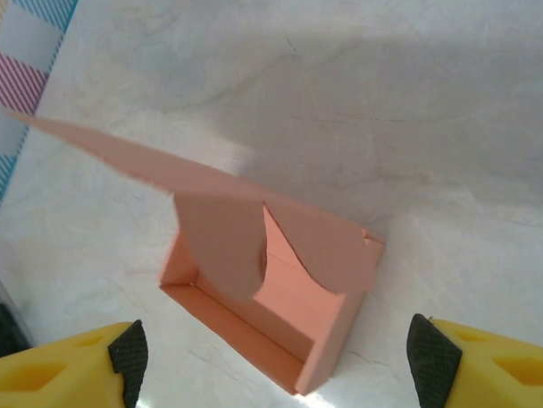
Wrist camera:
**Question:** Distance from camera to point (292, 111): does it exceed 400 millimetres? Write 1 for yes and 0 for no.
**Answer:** 0

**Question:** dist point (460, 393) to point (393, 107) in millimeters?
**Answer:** 217 millimetres

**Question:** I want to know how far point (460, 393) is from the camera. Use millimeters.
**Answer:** 68 millimetres

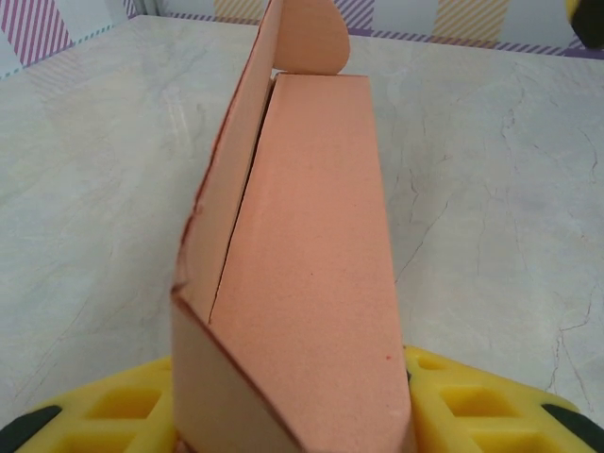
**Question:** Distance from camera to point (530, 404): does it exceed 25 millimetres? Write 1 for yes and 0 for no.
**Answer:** 1

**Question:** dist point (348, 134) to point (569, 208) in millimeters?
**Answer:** 207 millimetres

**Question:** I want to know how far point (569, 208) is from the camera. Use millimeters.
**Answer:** 247 millimetres

